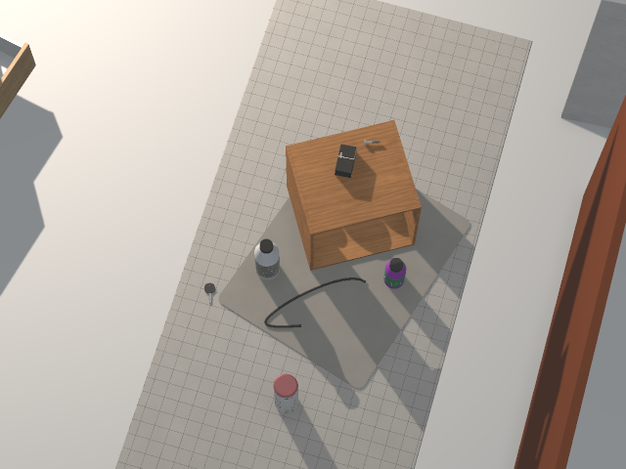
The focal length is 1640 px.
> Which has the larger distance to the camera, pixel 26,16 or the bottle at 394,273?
Pixel 26,16
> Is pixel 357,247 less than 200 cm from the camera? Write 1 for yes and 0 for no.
0
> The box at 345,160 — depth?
Approx. 354 cm
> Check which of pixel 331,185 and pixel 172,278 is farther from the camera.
Pixel 172,278
